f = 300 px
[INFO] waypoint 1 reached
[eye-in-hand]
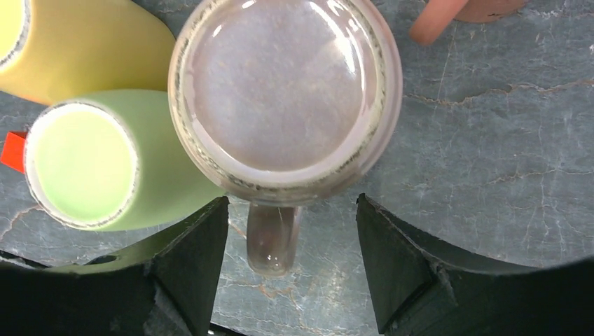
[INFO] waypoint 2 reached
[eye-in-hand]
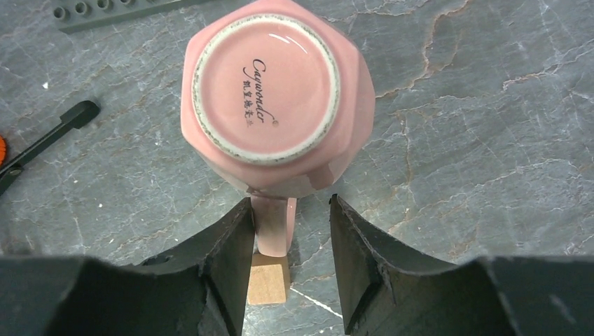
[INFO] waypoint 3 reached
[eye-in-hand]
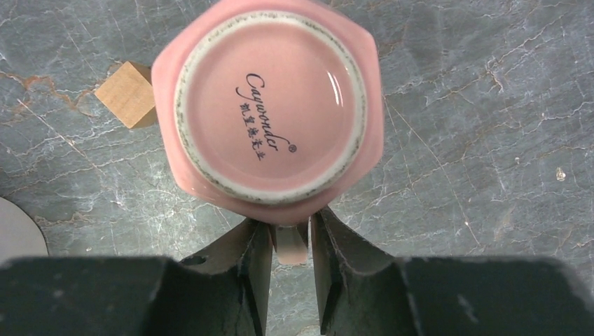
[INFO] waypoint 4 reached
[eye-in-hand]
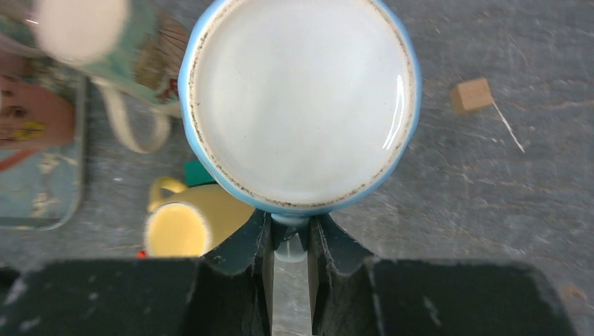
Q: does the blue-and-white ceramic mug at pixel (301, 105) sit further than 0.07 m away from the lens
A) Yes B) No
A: A
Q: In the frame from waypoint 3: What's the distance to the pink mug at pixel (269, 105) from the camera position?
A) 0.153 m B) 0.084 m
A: B
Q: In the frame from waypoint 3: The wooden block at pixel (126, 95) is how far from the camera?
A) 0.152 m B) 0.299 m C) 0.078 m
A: A
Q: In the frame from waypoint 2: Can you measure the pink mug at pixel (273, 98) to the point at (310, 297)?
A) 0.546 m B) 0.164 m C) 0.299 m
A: B
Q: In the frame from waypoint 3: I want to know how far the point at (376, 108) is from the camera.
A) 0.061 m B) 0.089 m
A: B
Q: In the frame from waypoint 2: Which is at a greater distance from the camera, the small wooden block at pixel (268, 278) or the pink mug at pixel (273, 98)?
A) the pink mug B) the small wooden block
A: B
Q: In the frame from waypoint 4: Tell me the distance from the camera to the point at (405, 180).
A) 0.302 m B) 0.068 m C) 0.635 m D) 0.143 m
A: A
